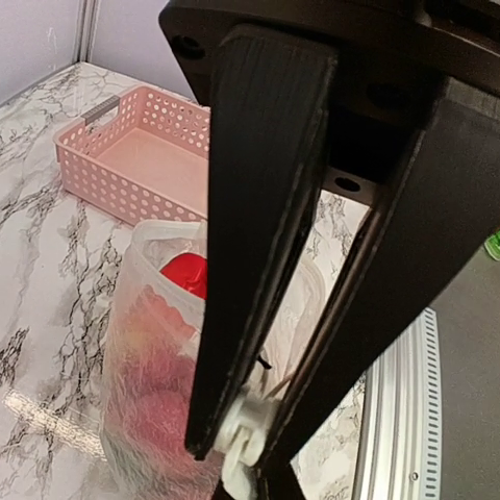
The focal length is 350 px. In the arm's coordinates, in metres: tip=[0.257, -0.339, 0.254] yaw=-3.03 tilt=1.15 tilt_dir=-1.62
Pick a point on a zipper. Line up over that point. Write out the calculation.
Zipper: pixel (247, 443)
Going straight down, the gripper lands at: (259, 440)
Error right in the image ≈ -0.013 m
Error up in the image ≈ -0.006 m
Image right, in the arm's axes = (cos(yaw), sin(yaw)) = (cos(-3.03), sin(-3.03)) = (-0.994, -0.111)
Image up, in the arm's axes = (-sin(yaw), cos(yaw)) = (0.111, -0.994)
Move = error right × image right + error up × image up = -0.013 × (-0.994, -0.111) + (-0.006) × (0.111, -0.994) = (0.012, 0.007) m
Goal = tip + move = (0.257, -0.339) + (0.012, 0.007) = (0.269, -0.332) m
Length of the move = √(0.012² + 0.007²) = 0.014 m
Lined up before the move (within 0.02 m)? 0.014 < 0.02, so yes
